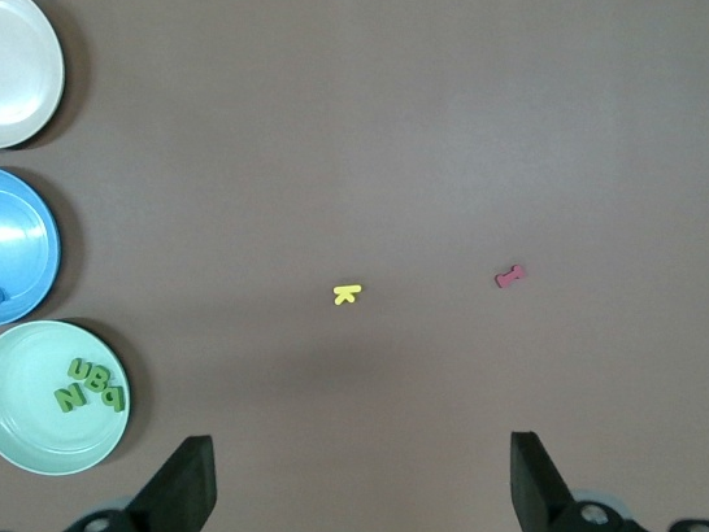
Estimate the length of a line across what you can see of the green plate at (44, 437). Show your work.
Physical size ≈ 19.5 cm
Opposite edges: (54, 322), (54, 474)
Size in pixels = 474 - 322 = 152 px
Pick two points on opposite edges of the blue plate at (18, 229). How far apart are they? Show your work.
Physical size ≈ 17.0 cm
Opposite edges: (19, 179), (19, 318)
Size in pixels = 318 - 179 = 139 px
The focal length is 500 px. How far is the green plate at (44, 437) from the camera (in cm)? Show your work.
Distance from the camera = focal length * physical size / size in pixels = 500 * 19.5 / 152 = 64.1 cm
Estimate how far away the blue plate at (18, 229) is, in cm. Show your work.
Distance from the camera = focal length * physical size / size in pixels = 500 * 17.0 / 139 = 61.2 cm
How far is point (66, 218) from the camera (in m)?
0.624
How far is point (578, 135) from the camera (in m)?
0.594
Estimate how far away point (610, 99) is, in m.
0.589
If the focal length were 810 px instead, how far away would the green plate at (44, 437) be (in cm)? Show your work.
Distance from the camera = focal length * physical size / size in pixels = 810 * 19.5 / 152 = 103.9 cm
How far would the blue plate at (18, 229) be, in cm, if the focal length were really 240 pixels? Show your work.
Distance from the camera = focal length * physical size / size in pixels = 240 * 17.0 / 139 = 29.4 cm
